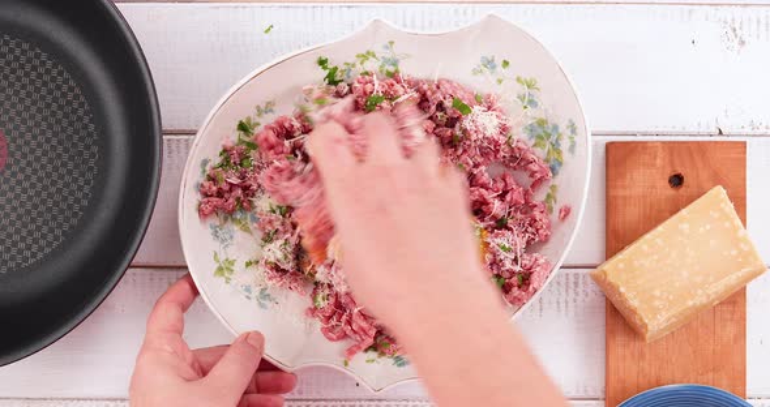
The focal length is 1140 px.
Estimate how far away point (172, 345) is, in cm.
82.6
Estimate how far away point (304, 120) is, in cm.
86.4
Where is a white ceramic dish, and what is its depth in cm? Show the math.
Pixel: (414, 55)
Edge pixels: (199, 282), (551, 59)
Apparent size = √((551 − 199)² + (282 − 59)²) = 417 px
Actual size ≈ 32.0 cm
Depth = focal length × actual size ÷ apparent size = 1140 × 32.0 ÷ 417 = 87.5 cm
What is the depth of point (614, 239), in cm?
92.0
